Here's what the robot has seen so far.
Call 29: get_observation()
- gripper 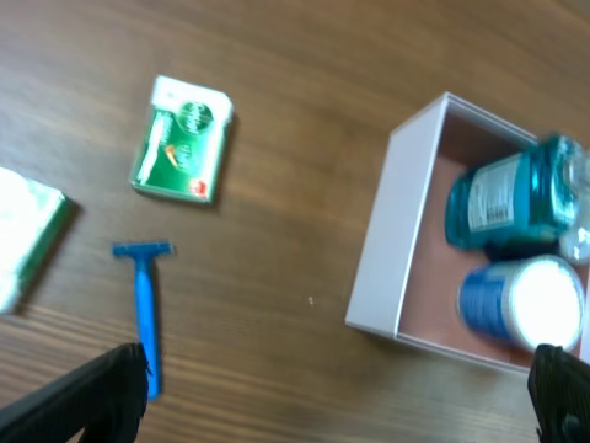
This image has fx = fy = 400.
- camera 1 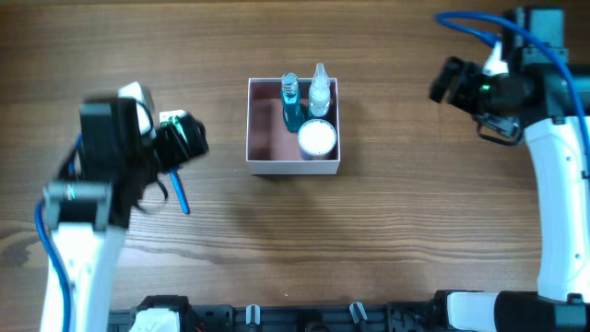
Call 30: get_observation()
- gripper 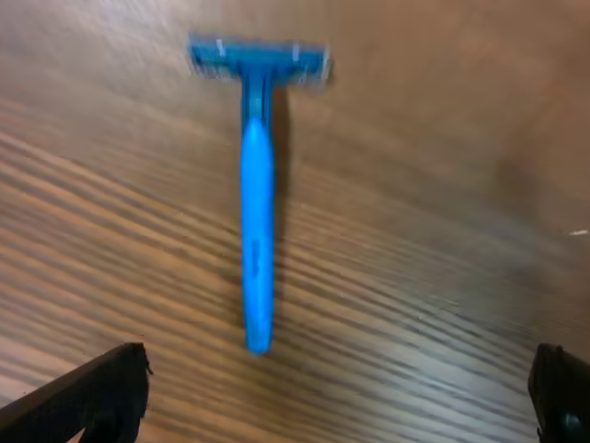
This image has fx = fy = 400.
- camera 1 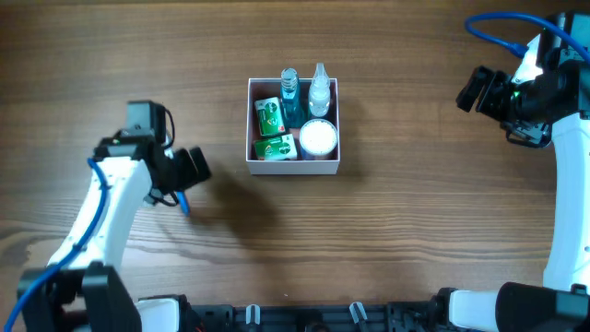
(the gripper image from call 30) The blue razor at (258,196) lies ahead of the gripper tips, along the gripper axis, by 4.9 cm.
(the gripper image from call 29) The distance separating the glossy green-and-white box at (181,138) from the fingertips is 25.6 cm.
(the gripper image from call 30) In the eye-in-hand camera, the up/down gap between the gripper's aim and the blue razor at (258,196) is 2.3 cm up.
